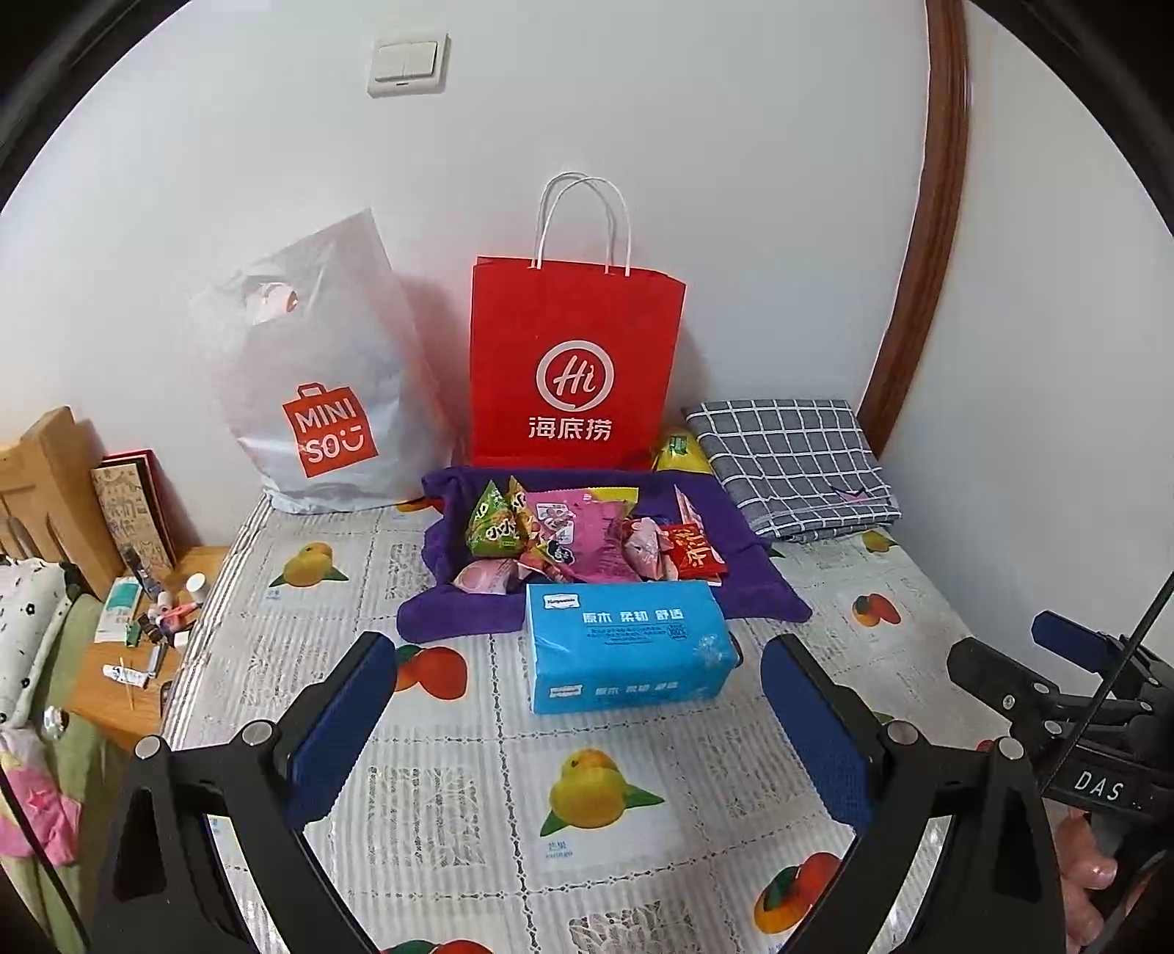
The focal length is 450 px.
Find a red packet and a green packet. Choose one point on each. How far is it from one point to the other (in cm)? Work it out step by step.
Red packet: at (694, 551), depth ≈ 42.5 cm
Green packet: at (496, 525), depth ≈ 40.3 cm
Gap in the image plane ≈ 18.8 cm
Depth gap = 42.5 - 40.3 = 2.2 cm
Distance = √(gap in the image plane² + depth gap²) = √(18.8² + 2.2²) = 18.9 cm
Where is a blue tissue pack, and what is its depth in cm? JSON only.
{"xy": [628, 646], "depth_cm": 30.7}
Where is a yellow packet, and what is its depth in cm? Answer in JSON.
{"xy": [679, 456], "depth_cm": 58.1}
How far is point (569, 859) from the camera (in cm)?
22.2
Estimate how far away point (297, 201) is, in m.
0.356
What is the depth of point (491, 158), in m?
0.386
